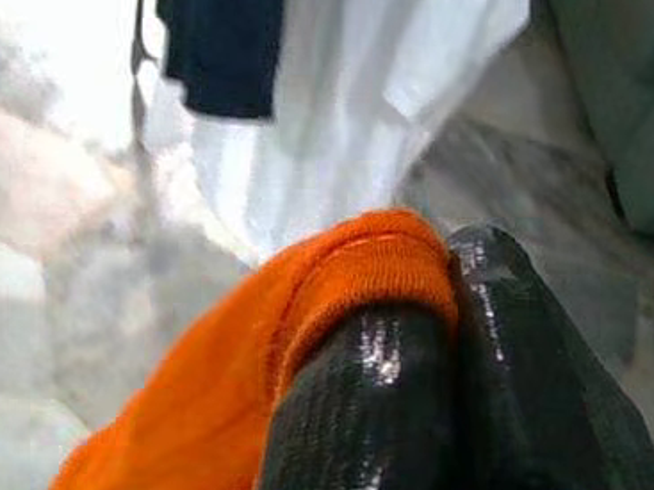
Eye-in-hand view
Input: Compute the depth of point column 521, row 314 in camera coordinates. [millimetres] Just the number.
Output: 68
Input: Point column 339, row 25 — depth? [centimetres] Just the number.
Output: 71.3
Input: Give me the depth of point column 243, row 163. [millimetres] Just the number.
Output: 905
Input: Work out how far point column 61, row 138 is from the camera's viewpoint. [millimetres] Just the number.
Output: 1117
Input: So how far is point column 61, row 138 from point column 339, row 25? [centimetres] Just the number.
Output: 58.1
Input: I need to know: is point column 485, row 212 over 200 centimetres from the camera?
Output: nope
